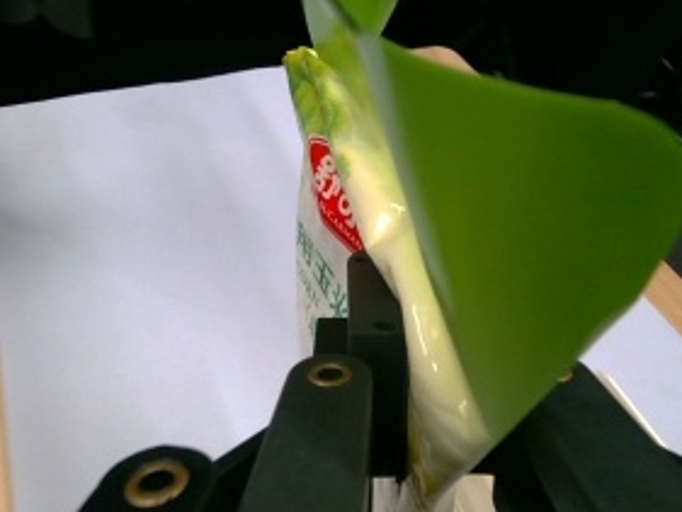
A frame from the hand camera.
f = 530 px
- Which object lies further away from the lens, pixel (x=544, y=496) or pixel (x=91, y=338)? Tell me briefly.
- Pixel (x=91, y=338) is farther.
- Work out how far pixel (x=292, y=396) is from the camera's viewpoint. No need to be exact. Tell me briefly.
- Looks like 0.07 meters.
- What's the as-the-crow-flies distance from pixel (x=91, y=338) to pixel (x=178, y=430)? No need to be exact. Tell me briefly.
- approx 0.10 meters
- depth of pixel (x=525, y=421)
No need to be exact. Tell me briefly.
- Estimated at 0.07 meters.
